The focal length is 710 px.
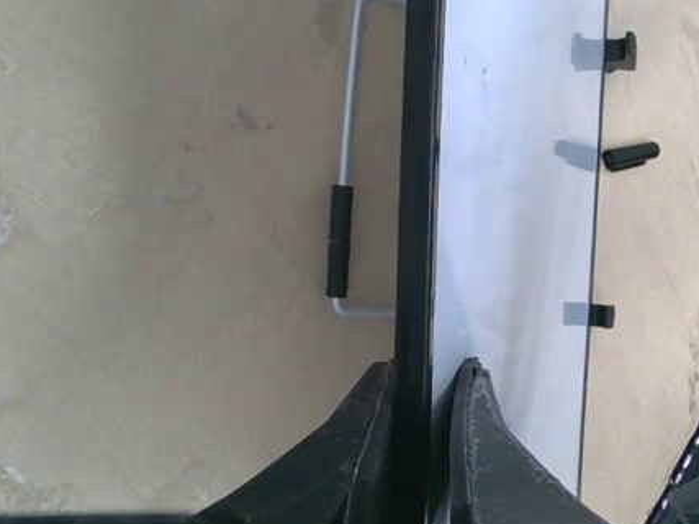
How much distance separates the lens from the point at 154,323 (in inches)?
12.32

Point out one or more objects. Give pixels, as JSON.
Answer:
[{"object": "metal stand wire", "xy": [346, 146]}]

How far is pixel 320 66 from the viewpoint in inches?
13.07

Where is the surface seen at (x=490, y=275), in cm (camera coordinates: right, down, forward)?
(3.0, 0.3, 14.6)

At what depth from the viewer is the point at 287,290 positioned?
0.34 m

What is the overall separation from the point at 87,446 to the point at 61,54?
156 mm

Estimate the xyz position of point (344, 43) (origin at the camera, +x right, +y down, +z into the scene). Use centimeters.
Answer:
(-0.1, -10.3, 33.5)

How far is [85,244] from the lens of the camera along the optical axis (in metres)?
0.30

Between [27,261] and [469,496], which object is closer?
[469,496]

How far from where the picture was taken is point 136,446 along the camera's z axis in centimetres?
31.4

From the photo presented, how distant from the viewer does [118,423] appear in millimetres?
311

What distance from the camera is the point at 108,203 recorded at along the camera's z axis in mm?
302

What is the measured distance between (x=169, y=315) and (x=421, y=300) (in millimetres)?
218

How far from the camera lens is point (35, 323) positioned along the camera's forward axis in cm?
29.5

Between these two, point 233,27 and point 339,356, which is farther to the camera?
point 339,356

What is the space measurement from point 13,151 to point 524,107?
0.21m

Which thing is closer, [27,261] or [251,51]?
[27,261]

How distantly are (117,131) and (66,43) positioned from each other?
37mm
